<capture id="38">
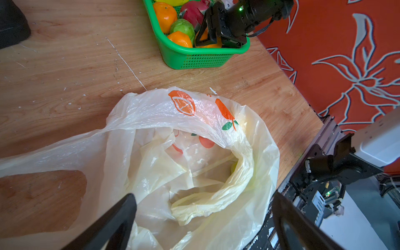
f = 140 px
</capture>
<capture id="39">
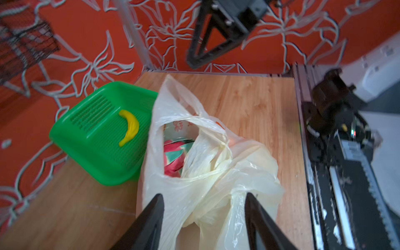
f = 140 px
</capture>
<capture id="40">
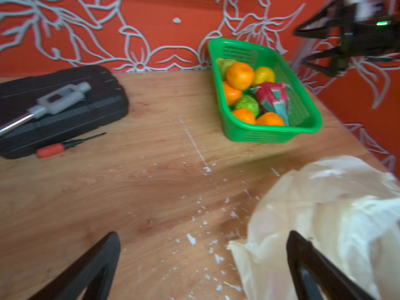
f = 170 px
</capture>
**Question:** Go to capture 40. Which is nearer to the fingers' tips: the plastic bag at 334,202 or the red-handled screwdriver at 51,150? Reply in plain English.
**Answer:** Of the plastic bag at 334,202 and the red-handled screwdriver at 51,150, the fingers are closer to the plastic bag.

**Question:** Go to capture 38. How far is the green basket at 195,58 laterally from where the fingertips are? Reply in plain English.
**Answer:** The horizontal offset in the image from the tool tip to the green basket at 195,58 is 1.5 cm left.

